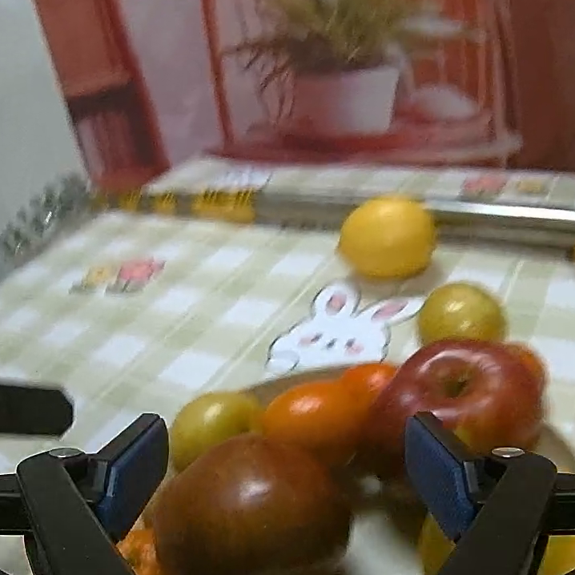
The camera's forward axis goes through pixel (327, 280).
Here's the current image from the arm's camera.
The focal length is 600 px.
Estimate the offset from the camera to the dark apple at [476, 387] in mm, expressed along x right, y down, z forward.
(65, 35, 200)
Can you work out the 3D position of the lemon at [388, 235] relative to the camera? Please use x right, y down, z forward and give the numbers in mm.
(60, -31, 364)
